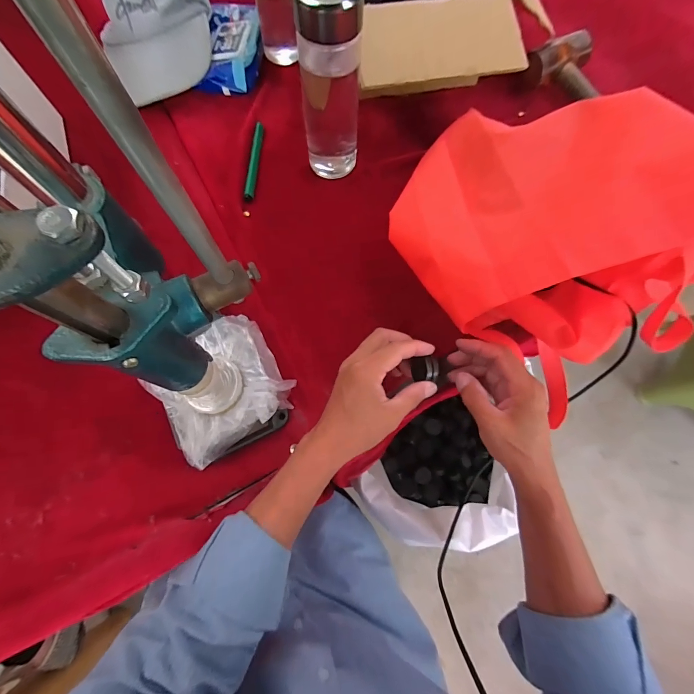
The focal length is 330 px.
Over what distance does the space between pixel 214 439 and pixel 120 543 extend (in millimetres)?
141

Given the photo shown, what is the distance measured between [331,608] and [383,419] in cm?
27.7

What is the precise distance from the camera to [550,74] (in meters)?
0.52

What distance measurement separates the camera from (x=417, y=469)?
62.7 cm

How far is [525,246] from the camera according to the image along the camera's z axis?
27.8 cm

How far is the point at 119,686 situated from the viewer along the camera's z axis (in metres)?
0.23

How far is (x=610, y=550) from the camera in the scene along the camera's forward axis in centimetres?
99.0

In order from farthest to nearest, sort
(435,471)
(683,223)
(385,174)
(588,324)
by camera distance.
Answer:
(435,471) → (385,174) → (588,324) → (683,223)

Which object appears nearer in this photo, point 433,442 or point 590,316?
point 590,316

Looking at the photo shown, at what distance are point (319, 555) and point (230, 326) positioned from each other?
13.04 inches

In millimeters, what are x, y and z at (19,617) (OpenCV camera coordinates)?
(-317, 261, 319)

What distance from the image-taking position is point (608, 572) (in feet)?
3.21

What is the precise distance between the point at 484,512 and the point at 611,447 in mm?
847

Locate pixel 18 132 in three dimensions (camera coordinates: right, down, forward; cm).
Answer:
(-17.4, -11.4, 17.5)

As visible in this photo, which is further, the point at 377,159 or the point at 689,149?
the point at 377,159

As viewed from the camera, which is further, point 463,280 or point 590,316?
point 590,316

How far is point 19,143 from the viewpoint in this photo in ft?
0.59

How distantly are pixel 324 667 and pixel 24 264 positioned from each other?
0.38 metres

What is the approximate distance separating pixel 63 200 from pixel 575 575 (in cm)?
49.4

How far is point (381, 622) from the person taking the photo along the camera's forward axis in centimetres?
42.6

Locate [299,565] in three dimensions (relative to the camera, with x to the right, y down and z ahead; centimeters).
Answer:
(-6.5, 29.7, 45.0)

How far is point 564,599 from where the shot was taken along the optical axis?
298mm

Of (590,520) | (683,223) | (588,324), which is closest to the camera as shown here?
(683,223)
